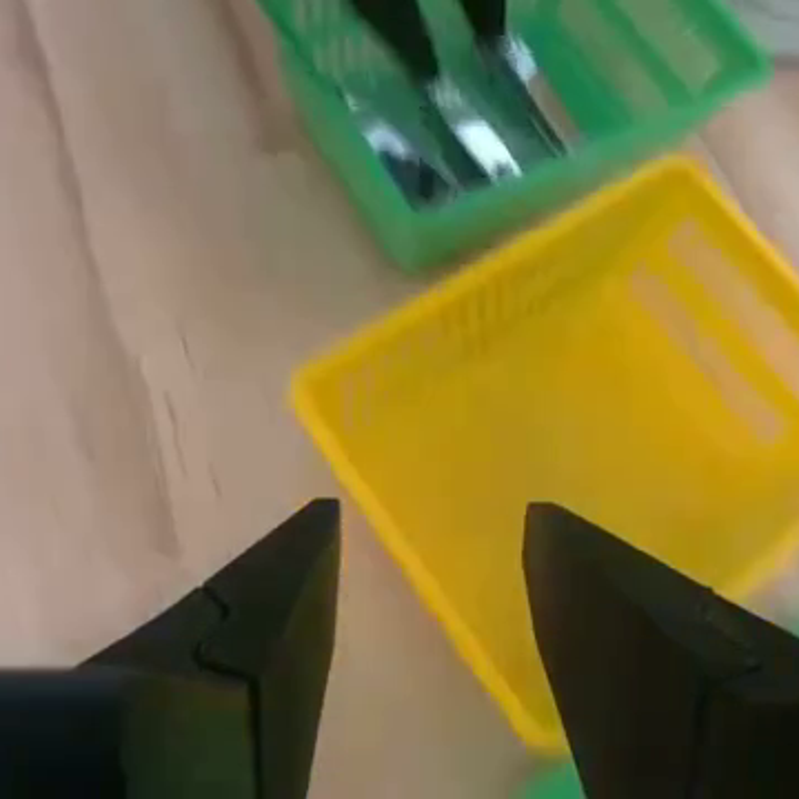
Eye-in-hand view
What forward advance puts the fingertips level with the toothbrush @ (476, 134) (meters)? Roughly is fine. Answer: 0.21
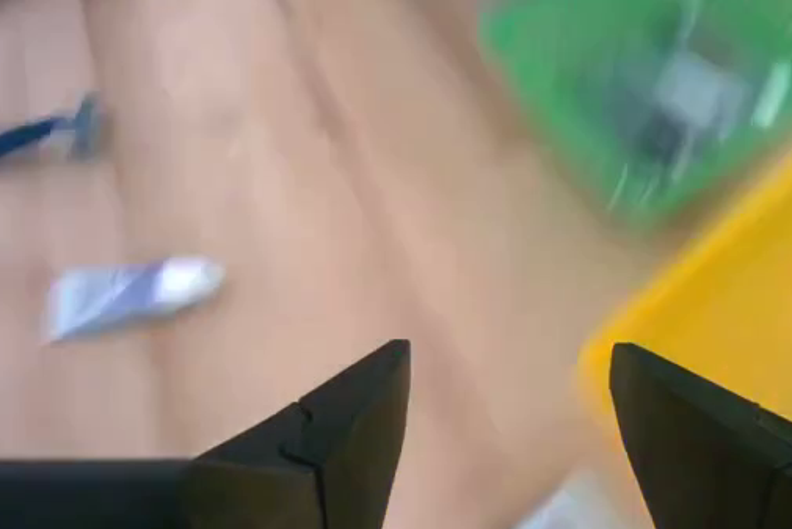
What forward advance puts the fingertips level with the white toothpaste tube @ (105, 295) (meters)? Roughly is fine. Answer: 0.14
